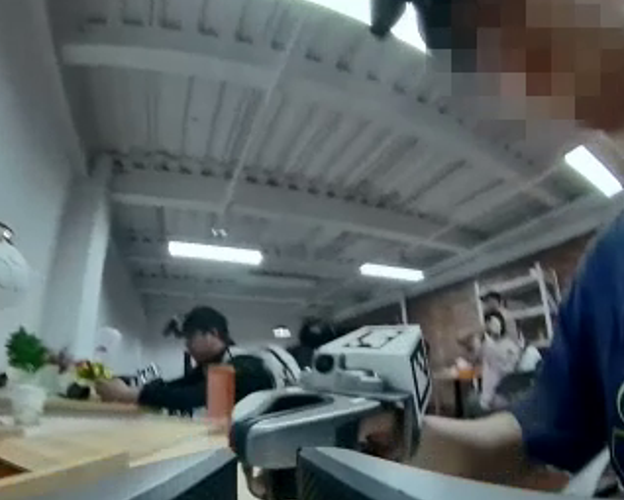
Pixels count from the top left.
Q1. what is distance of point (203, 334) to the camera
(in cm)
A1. 114.0 cm

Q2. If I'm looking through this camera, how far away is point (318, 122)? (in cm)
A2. 281.9 cm

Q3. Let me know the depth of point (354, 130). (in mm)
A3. 2925 mm

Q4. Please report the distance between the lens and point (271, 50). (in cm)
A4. 204.8 cm

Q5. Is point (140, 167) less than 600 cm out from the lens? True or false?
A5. true

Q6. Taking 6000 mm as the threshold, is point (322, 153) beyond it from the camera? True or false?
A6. false

